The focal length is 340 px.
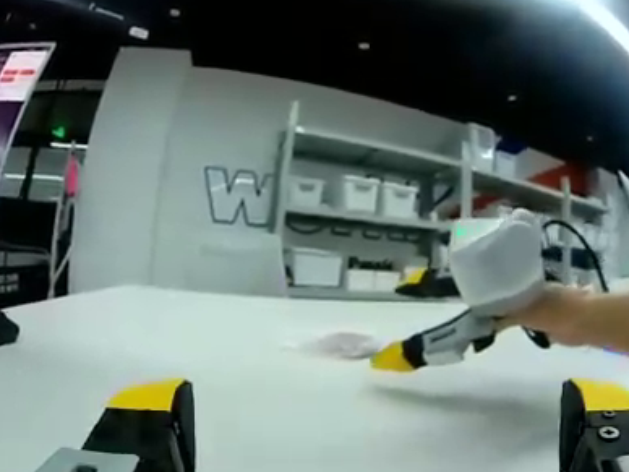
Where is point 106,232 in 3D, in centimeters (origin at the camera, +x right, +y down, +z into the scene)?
(-171.6, -2.4, 243.4)

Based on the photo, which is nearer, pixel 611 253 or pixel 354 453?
pixel 354 453

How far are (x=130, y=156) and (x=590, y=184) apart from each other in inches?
240.88

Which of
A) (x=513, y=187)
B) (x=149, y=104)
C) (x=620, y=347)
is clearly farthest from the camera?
(x=513, y=187)

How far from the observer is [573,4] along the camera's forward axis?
1.606 m

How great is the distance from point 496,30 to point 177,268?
10.890 ft

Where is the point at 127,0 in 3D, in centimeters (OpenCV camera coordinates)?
(-166.4, -188.8, 203.3)

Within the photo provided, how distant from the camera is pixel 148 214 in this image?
8.432ft

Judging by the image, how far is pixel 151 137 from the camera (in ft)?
8.562

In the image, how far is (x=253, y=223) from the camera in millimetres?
3001

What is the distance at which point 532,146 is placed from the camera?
4047mm

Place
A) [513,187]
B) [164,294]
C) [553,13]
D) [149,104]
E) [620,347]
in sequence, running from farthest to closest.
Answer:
[513,187], [149,104], [553,13], [164,294], [620,347]

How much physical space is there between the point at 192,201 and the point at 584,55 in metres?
3.809

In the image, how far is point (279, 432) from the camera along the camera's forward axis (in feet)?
0.709

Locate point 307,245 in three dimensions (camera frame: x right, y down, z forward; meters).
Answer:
(-0.067, 0.087, 3.122)

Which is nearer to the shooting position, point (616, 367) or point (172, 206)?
point (616, 367)

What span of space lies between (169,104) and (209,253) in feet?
6.303

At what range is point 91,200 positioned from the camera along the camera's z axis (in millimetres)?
2408

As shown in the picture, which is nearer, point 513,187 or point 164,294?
point 164,294

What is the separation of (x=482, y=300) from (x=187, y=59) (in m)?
3.300

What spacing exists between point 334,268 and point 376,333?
213.2 centimetres

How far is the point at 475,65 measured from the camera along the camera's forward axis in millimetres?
2703

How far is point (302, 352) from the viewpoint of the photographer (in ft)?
1.484
